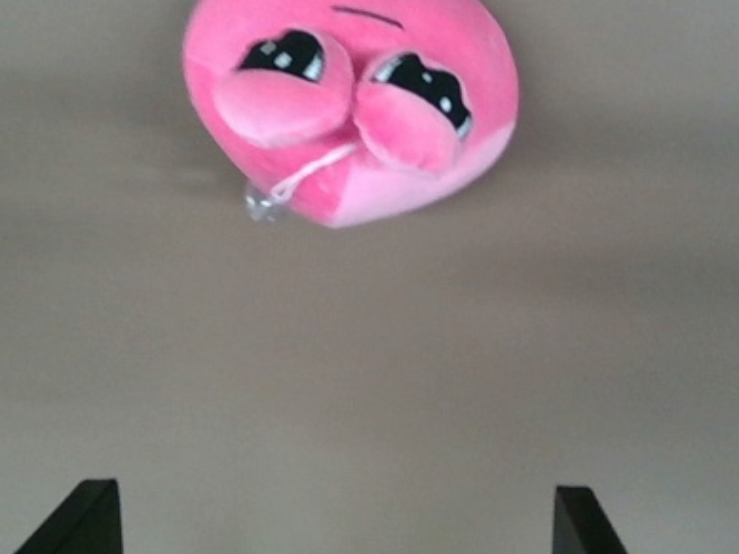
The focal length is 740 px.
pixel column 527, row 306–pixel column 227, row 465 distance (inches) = 10.9
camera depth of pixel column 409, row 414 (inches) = 23.2
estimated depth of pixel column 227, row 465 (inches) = 24.1
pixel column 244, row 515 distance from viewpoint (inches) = 24.9
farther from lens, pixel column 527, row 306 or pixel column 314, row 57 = pixel column 527, row 306
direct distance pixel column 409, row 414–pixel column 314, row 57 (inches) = 13.7
